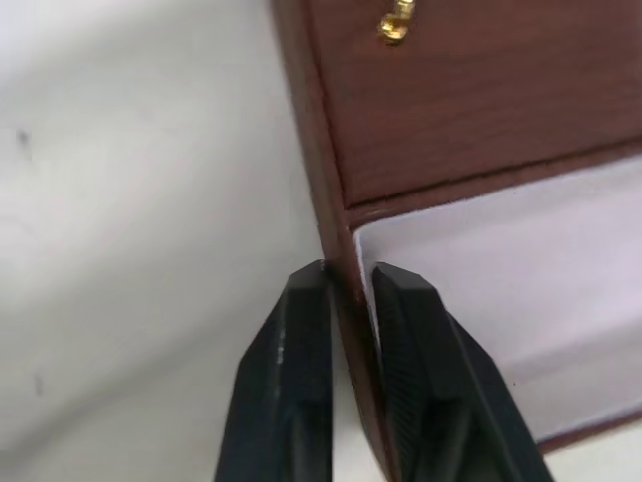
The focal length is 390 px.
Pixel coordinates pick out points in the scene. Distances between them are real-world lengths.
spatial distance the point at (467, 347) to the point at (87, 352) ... 3 in
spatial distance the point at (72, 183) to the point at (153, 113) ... 1 in
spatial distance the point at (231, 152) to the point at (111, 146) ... 1 in
